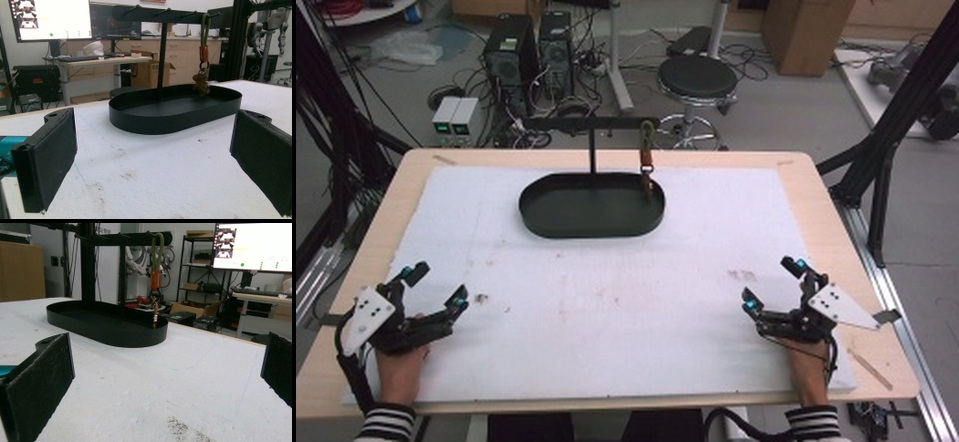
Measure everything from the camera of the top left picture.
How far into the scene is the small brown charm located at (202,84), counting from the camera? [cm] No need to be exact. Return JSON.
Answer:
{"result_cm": 49}
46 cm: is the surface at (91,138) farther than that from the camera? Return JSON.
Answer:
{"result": false}
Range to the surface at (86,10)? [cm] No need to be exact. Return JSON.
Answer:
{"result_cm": 167}
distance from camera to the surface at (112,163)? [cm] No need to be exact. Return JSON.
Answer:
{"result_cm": 24}
